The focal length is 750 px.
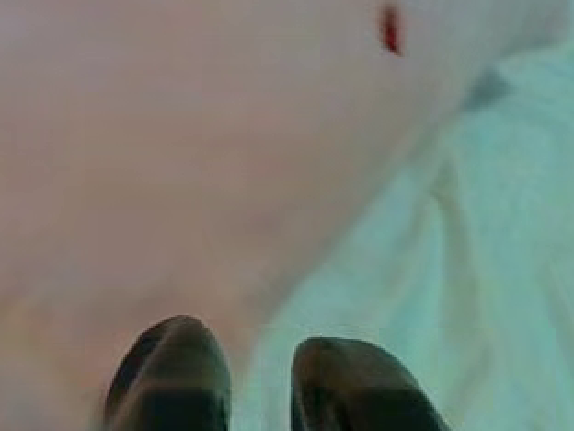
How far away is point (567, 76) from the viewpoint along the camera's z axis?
0.394 metres

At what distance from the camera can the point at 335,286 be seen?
268 millimetres

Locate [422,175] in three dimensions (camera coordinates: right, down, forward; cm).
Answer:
(5.4, -1.5, 31.8)

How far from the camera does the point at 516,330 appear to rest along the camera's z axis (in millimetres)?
293

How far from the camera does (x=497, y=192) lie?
0.331 meters

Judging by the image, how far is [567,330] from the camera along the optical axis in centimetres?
30.1

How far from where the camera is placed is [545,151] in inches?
14.06

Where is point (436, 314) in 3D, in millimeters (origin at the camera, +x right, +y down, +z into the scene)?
(55, 37, 284)

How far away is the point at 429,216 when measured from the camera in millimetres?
308

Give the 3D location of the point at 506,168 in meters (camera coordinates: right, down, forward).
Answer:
(0.094, -0.019, 0.342)

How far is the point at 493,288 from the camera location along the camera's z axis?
0.301 metres

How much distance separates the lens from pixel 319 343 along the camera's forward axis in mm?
98
